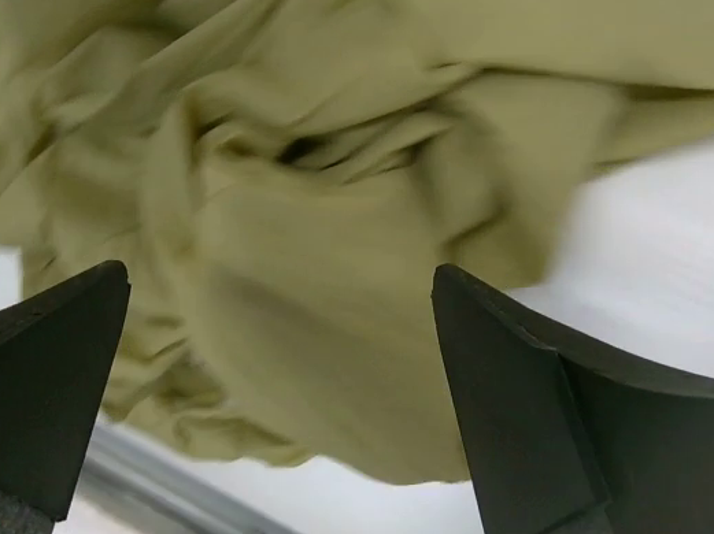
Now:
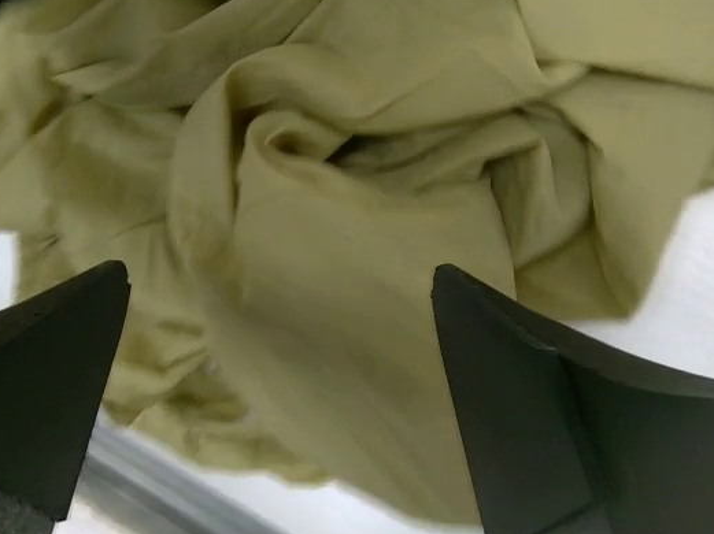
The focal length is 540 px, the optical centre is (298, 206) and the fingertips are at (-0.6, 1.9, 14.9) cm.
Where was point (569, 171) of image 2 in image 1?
[474, 157]
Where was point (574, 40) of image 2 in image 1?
[467, 43]
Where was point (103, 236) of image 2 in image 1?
[93, 243]
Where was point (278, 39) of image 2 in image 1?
[227, 64]
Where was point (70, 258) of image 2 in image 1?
[66, 268]
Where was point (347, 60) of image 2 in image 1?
[281, 77]
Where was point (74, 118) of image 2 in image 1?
[64, 146]
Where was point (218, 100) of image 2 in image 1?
[177, 117]
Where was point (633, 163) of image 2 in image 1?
[528, 145]
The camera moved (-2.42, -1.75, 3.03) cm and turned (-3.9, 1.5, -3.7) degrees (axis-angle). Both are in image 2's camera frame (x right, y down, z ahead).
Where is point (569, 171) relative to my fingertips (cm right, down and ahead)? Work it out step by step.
In image 1: (474, 157)
Lens distortion: small
Without the rotation = (474, 157) rotated by (3.9, -1.5, 3.7) degrees = (464, 131)
Shift in x = 464 - 569 = -105 px
Pixels from centre = 464 - 298 = 166 px
Depth = (focal length * move right - pixels from centre * move ahead) / shift = (540 * (-2.42) - 166 * 3.03) / (-105) = (-1306.8 - 502.98) / (-105) = -1809.78 / (-105) = 17.2 cm
Right of the camera = (x - centre x) * depth / focal length = (569 - 298) * 17.2 / 540 = 8.6 cm
Down from the camera = (y - centre y) * depth / focal length = (171 - 206) * 17.2 / 540 = -1.1 cm
Offset = (right, down, depth) - fingertips = (8.6, -1.1, 17.2) - (-0.6, 1.9, 14.9) = (9.2, -3.0, 2.3) cm
Would the fingertips close on that exact spot? no
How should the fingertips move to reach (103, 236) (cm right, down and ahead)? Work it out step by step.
In image 1: (93, 243)
Lens distortion: small
Without the rotation = (93, 243) rotated by (3.9, -1.5, 3.7) degrees = (76, 193)
Shift in y = 193 - 236 = -43 px
Pixels from centre = 193 - 206 = -13 px
Depth = (focal length * move down - pixels from centre * move ahead) / shift = (540 * (-1.75) - (-13) * 3.03) / (-43) = (-945 - (-39.39)) / (-43) = -905.61 / (-43) = 21.1 cm
Right of the camera = (x - centre x) * depth / focal length = (103 - 298) * 21.1 / 540 = -7.6 cm
Down from the camera = (y - centre y) * depth / focal length = (236 - 206) * 21.1 / 540 = 1.2 cm
Offset = (right, down, depth) - fingertips = (-7.6, 1.2, 21.1) - (-0.6, 1.9, 14.9) = (-7.0, -0.7, 6.2) cm
Would the fingertips close on that exact spot? no
